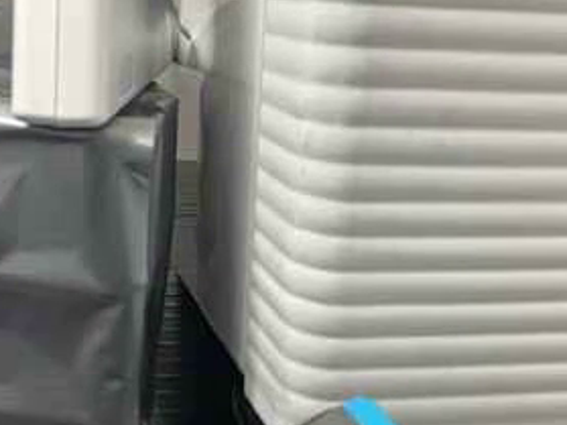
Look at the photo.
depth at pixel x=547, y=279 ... 0.196 meters
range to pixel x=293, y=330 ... 0.195 meters
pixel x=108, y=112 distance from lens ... 0.192 meters
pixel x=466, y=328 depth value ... 0.196 meters
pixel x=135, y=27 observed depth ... 0.219 meters
